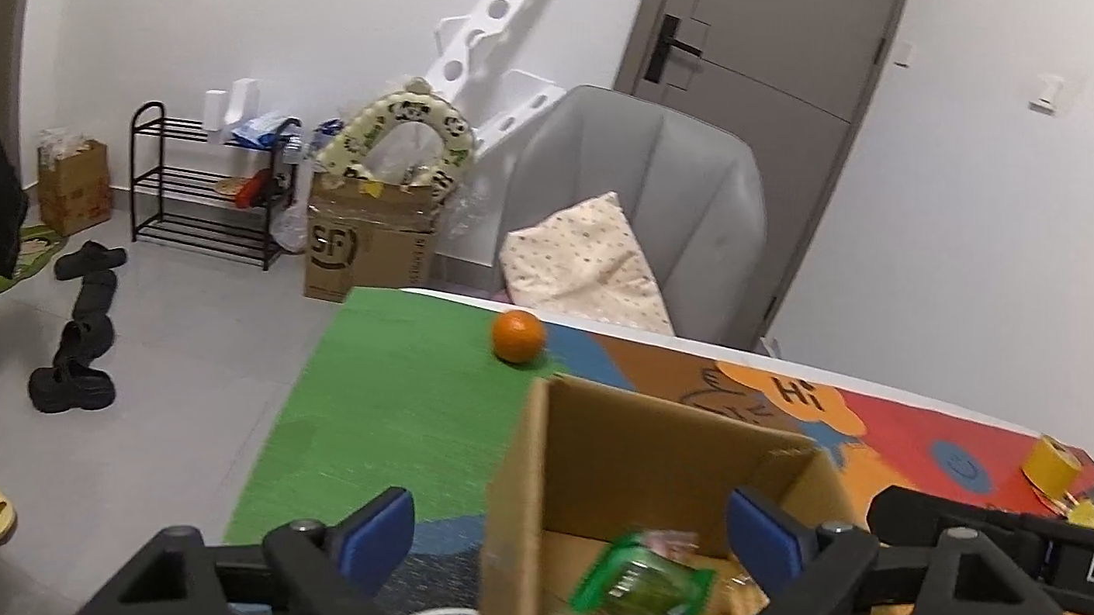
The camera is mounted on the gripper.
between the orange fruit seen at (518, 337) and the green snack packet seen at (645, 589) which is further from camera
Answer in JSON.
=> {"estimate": "orange fruit"}
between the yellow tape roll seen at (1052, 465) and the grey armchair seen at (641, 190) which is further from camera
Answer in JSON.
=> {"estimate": "grey armchair"}
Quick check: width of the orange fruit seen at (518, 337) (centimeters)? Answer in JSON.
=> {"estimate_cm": 4.3}
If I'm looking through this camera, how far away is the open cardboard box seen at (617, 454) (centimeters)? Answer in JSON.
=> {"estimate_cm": 28.4}
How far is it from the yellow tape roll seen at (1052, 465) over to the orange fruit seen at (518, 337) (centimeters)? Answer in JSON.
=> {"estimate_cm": 66.1}
